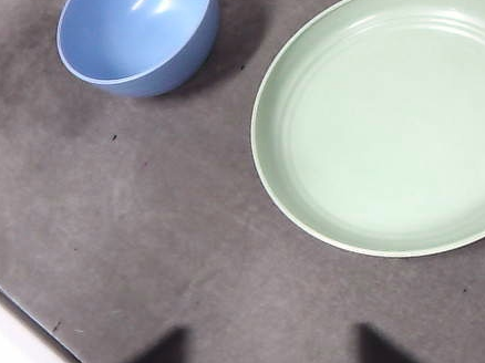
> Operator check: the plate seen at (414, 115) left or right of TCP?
Right
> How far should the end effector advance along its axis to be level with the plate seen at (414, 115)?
Approximately 241 millimeters
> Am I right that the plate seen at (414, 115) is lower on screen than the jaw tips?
No
